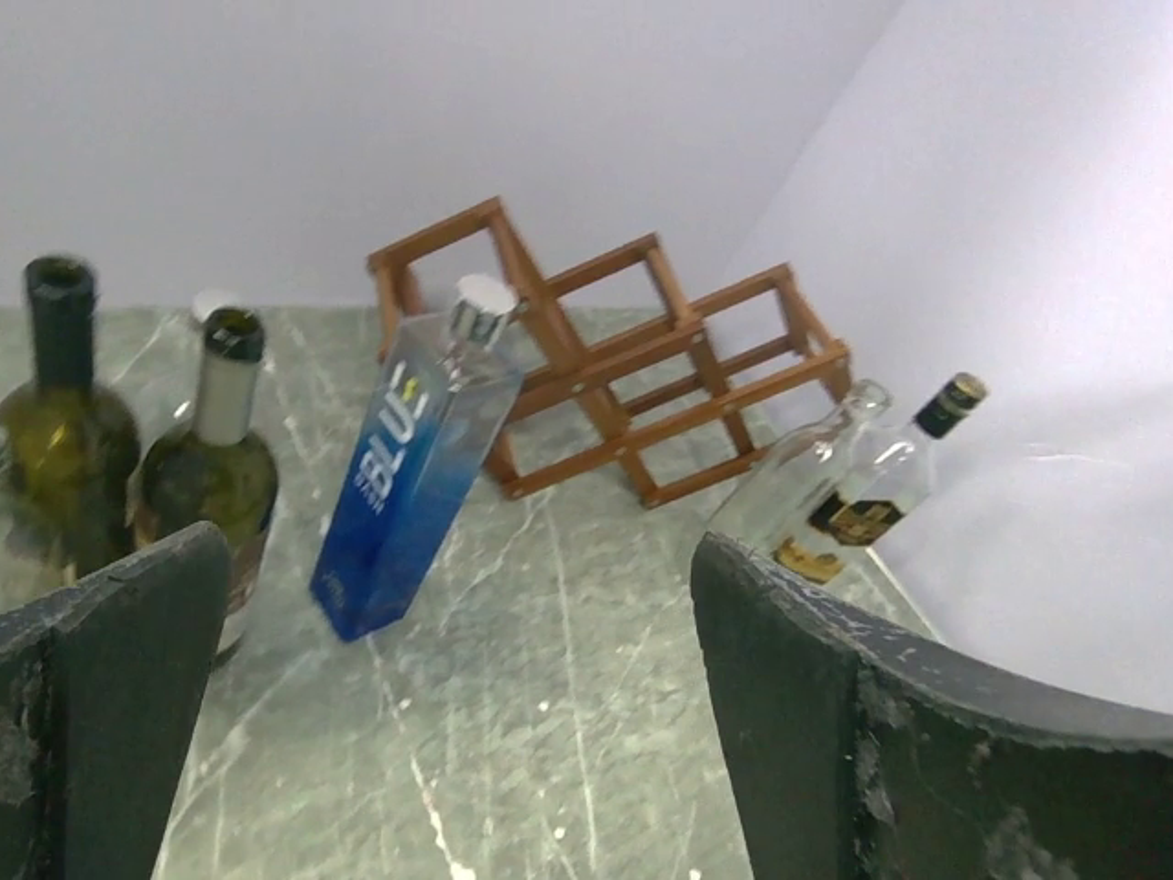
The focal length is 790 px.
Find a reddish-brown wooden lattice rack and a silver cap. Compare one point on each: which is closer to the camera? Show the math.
Reddish-brown wooden lattice rack: at (580, 371), depth ≈ 65.4 cm
Silver cap: at (488, 301), depth ≈ 41.4 cm
Compare the depths: 41.4 < 65.4
Closer to the camera: silver cap
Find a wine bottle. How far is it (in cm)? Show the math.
Location: (208, 472)
Opposite edges: (143, 462), (276, 495)
Apparent size = √((276 − 143)² + (495 − 462)²) = 137 px
Actual size ≈ 7.2 cm
Distance = focal length × actual size / apparent size = 790 × 7.2 / 137 = 41.5 cm
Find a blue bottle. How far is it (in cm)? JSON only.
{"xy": [444, 395], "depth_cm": 42.8}
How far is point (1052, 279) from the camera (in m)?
0.766
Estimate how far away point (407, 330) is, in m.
0.437
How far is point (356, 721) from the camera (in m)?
0.562
